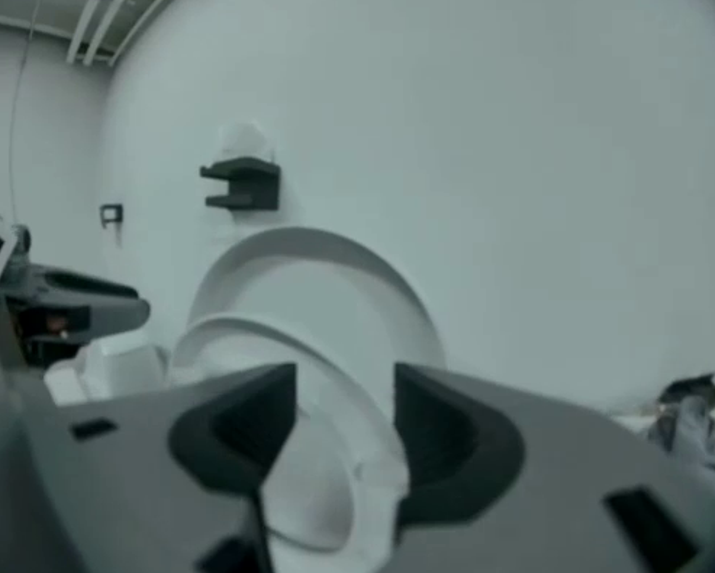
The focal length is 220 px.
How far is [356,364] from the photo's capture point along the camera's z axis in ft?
0.77

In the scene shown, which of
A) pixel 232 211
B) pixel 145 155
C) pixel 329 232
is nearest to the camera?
pixel 329 232

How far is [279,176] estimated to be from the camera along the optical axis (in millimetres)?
407

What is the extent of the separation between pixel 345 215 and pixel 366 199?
0.05m

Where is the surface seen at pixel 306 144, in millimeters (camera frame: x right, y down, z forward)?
(-99, -284, 374)

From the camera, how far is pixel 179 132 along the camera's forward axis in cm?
48.2

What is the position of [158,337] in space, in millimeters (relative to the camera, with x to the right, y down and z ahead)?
(-803, 233, 690)

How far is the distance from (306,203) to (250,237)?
0.21 meters

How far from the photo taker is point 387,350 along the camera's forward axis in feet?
0.73

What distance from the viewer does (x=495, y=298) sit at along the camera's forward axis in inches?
13.43

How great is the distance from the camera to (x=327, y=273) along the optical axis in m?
0.23

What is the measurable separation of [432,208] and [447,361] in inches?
10.05

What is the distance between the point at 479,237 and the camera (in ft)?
1.07

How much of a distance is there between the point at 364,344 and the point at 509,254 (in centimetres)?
27.8

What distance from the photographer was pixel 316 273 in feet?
0.78

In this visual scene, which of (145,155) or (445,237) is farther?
(145,155)

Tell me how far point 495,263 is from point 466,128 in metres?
0.23

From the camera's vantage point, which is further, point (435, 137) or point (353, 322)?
point (435, 137)

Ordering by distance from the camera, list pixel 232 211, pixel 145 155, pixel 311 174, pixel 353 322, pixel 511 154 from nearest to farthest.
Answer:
1. pixel 353 322
2. pixel 511 154
3. pixel 311 174
4. pixel 232 211
5. pixel 145 155

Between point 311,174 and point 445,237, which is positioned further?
point 311,174

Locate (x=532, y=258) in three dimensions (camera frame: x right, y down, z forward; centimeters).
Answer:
(28.7, -3.8, 30.6)

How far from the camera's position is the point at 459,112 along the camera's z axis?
0.28m

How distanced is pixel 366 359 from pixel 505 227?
0.29 metres
